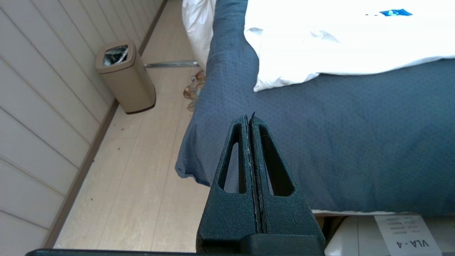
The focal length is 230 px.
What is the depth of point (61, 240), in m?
1.07
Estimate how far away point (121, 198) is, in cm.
113.8
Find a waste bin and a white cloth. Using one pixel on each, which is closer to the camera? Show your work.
Waste bin: pixel (119, 64), depth ≈ 117.0 cm
White cloth: pixel (311, 37), depth ≈ 40.1 cm
Comparison: 40.1 < 117.0
Closer to the camera: white cloth
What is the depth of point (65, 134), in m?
1.11
